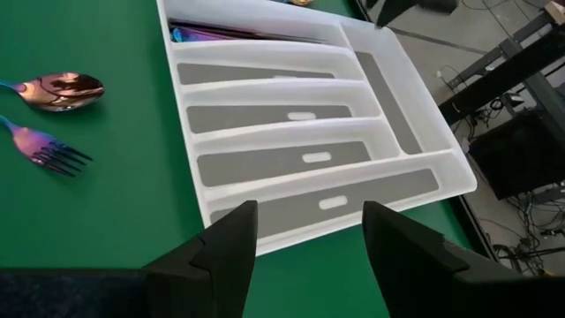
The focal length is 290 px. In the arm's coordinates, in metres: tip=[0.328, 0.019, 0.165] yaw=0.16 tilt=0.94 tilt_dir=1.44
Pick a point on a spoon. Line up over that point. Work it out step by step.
Spoon: at (59, 92)
Going straight down, the gripper lands at: (223, 274)
Gap right in the picture ≈ -0.158 m
Gap up in the picture ≈ 0.129 m
Picture right, in the arm's axes = (cos(yaw), sin(yaw)) = (cos(0.16), sin(0.16)) = (0.987, 0.159)
Picture up, in the arm's axes = (-sin(yaw), cos(yaw)) = (-0.159, 0.987)
Move = gap right * picture right + gap up * picture up = -0.158 * (0.987, 0.159) + 0.129 * (-0.159, 0.987) = (-0.176, 0.102) m
New position = tip + move = (0.328, 0.019) + (-0.176, 0.102) = (0.152, 0.121) m
Distance to move = sqrt((-0.176)^2 + 0.102^2) = 0.203 m
Lined up before the move (within 0.02 m)? 0.203 >= 0.02, so no
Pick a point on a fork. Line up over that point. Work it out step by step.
Fork: at (49, 154)
Going straight down, the gripper lands at: (223, 274)
Gap right in the picture ≈ -0.151 m
Gap up in the picture ≈ 0.079 m
Picture right, in the arm's axes = (cos(yaw), sin(yaw)) = (cos(0.16), sin(0.16)) = (0.987, 0.159)
Picture up, in the arm's axes = (-sin(yaw), cos(yaw)) = (-0.159, 0.987)
Move = gap right * picture right + gap up * picture up = -0.151 * (0.987, 0.159) + 0.079 * (-0.159, 0.987) = (-0.162, 0.054) m
New position = tip + move = (0.328, 0.019) + (-0.162, 0.054) = (0.166, 0.073) m
Distance to move = sqrt((-0.162)^2 + 0.054^2) = 0.171 m
Lined up before the move (within 0.02 m)? 0.171 >= 0.02, so no
